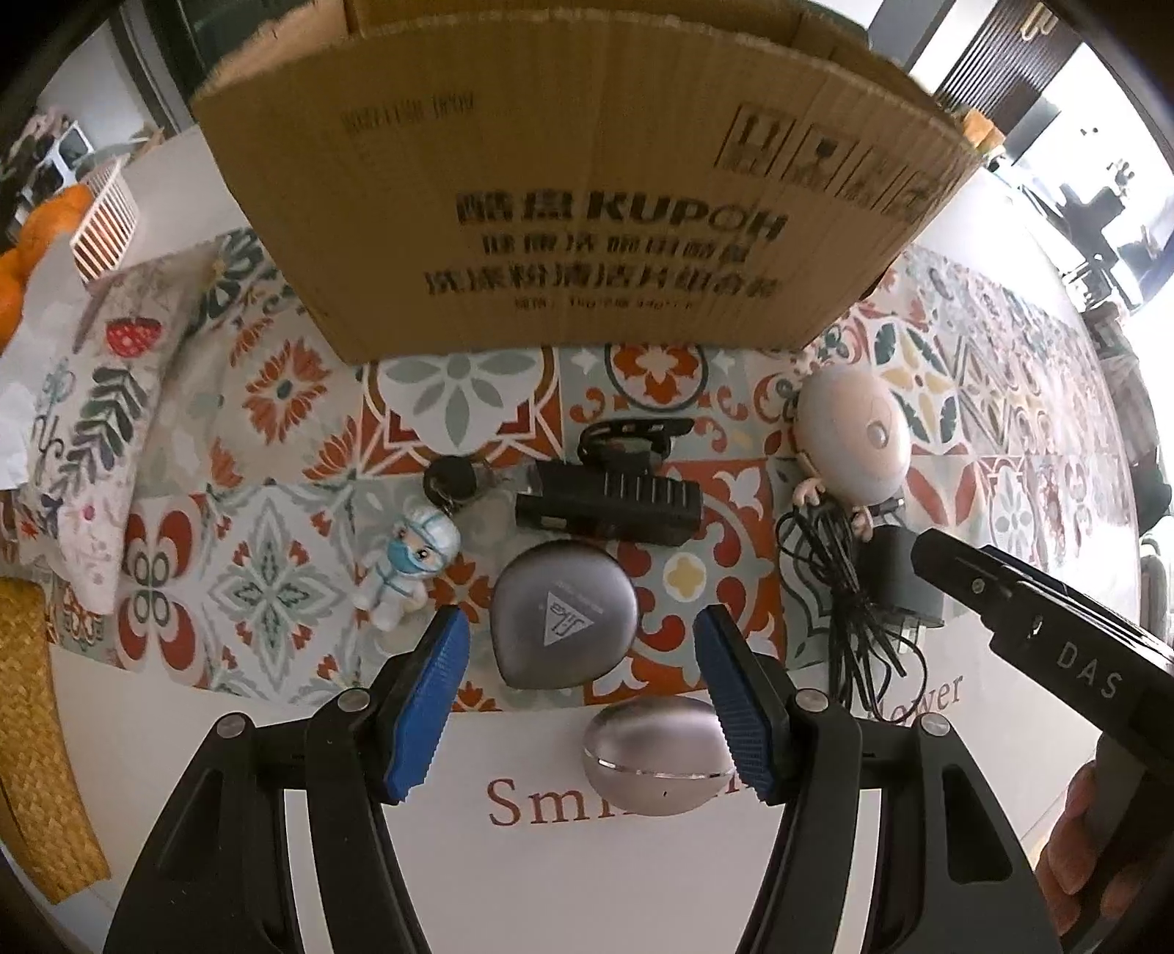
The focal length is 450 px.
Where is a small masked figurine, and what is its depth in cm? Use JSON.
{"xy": [408, 569], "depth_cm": 15.3}
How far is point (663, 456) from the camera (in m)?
0.18
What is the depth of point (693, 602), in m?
0.18
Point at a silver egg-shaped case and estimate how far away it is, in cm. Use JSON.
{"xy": [657, 756], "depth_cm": 14.3}
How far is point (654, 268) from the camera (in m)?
0.14
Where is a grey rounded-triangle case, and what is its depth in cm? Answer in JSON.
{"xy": [562, 624], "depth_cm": 15.1}
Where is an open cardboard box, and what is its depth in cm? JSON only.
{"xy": [580, 184], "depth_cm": 10.3}
